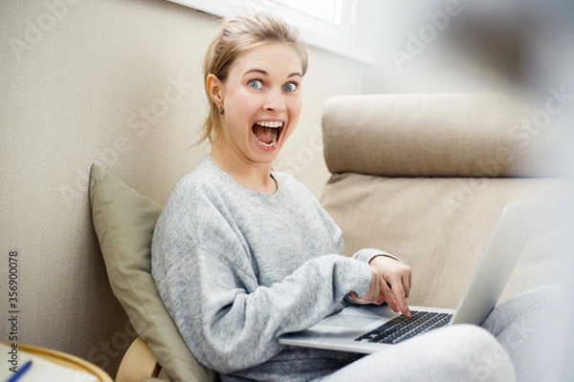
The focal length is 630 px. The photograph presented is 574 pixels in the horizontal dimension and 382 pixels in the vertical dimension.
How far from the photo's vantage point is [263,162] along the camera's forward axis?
1330 mm

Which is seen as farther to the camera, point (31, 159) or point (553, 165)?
point (553, 165)

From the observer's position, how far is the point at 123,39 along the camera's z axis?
1278 mm

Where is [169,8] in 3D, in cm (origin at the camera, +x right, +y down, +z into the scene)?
(-26, -41, 141)

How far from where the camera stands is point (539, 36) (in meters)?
0.49

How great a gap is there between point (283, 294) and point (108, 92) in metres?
0.54

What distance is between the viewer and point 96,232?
1236mm

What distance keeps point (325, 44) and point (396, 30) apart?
383mm

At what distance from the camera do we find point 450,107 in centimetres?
169

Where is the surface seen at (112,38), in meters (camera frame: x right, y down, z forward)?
(-0.34, -0.30, 1.25)

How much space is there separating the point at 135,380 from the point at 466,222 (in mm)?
937

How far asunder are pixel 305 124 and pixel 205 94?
58cm

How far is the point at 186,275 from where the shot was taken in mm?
1090

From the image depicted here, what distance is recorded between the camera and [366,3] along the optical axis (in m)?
2.50

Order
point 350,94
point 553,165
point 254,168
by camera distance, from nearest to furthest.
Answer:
point 254,168 → point 553,165 → point 350,94

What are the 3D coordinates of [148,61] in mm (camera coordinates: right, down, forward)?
(-297, -278, 1355)

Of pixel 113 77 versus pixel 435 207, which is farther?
pixel 435 207

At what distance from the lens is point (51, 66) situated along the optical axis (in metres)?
1.11

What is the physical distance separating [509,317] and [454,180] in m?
0.56

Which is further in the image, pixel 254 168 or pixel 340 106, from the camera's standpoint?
pixel 340 106

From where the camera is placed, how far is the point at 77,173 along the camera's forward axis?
1.19m

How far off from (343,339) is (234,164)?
450 mm

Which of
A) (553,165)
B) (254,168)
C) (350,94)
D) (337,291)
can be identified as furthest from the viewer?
(350,94)
